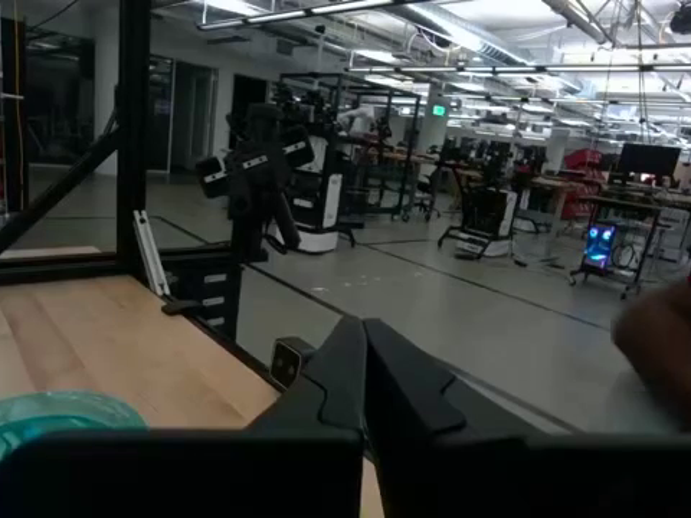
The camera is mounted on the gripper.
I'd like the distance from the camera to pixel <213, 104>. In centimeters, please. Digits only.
496
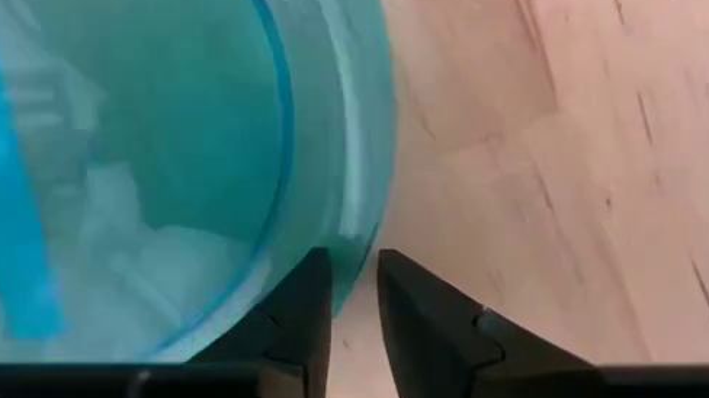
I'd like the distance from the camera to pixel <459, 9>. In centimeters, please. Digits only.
10
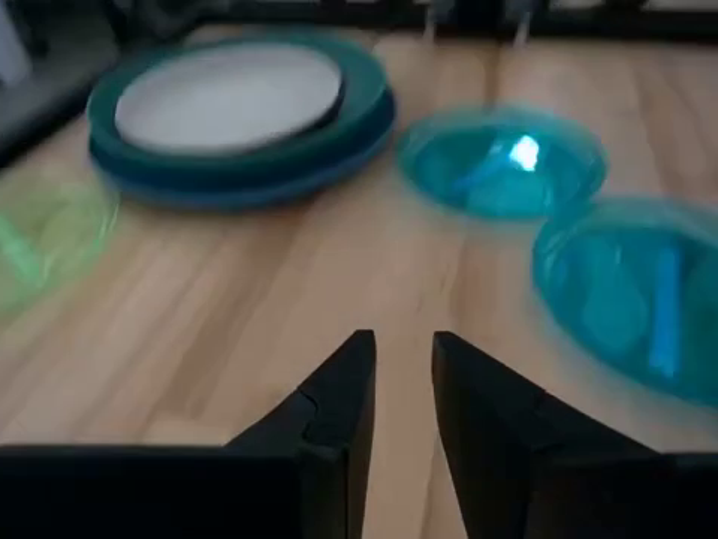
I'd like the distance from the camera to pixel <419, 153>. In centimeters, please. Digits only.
39
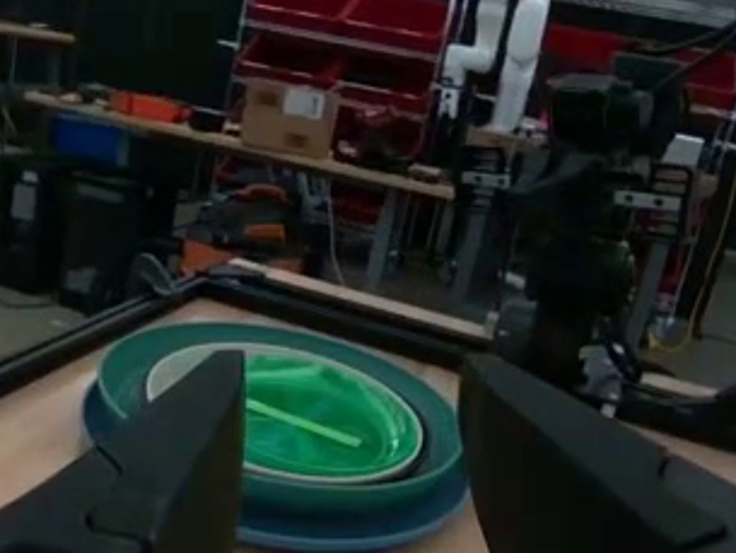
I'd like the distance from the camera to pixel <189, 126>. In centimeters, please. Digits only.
327
